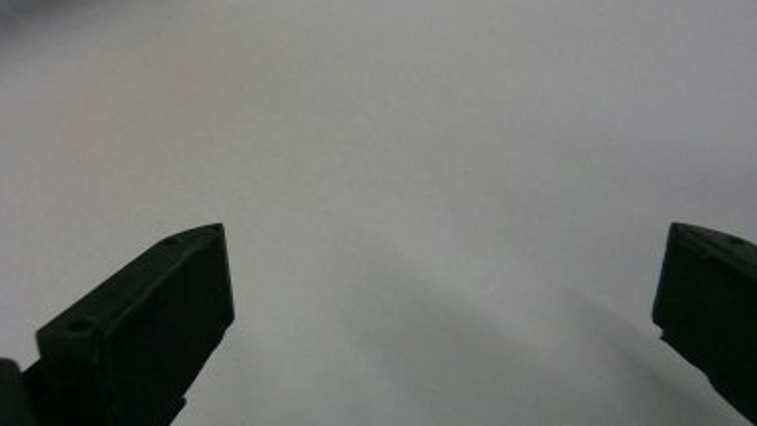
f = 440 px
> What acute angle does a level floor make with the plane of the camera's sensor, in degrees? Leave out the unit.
38
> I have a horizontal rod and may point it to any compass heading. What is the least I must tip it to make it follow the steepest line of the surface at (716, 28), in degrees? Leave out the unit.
0
